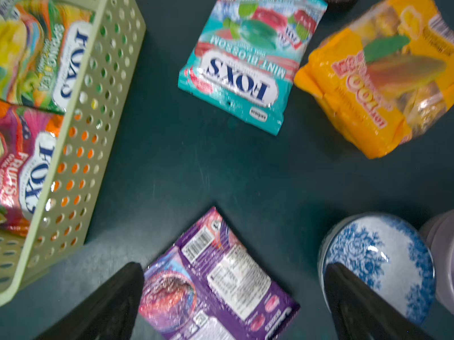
Q1. A hand reaching in from which edge of the photo is less likely to knock the pale yellow-green basket at column 12, row 260, left or right?
A1. right

Q2. Which of the teal packet at column 238, row 71 or the purple packet at column 210, row 296 leaves more empty space between itself and the bottom of the image?
A2. the teal packet

